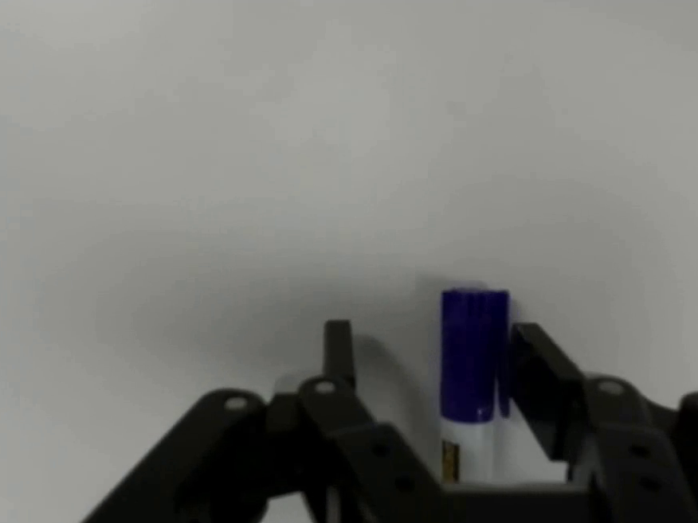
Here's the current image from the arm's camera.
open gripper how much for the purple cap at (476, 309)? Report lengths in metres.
0.018 m
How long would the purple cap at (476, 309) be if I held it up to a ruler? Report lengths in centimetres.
3.8 cm
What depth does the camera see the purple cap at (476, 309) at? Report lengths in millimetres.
163 mm
